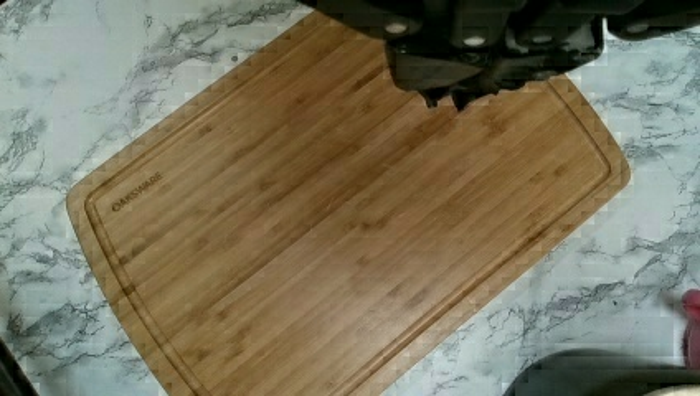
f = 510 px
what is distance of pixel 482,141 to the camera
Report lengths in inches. 17.3 inches
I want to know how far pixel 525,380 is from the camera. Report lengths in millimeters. 404 millimeters
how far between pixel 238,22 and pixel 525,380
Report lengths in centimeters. 39.8 centimeters
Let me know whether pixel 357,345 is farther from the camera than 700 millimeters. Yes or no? no
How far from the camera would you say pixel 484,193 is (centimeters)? 43.1 centimeters
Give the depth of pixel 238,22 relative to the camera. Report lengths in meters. 0.474 meters
